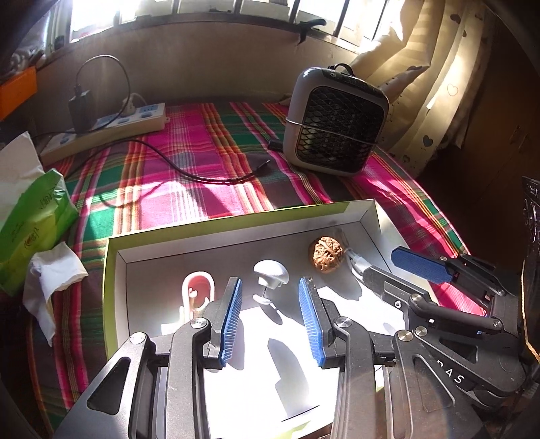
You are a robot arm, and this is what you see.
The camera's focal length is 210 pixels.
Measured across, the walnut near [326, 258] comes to 2.8 centimeters.
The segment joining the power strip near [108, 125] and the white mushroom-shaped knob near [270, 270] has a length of 33.4 centimeters.
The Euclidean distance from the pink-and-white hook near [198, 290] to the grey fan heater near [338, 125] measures 21.4 centimeters.
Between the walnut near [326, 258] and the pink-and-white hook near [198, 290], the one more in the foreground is the pink-and-white hook.
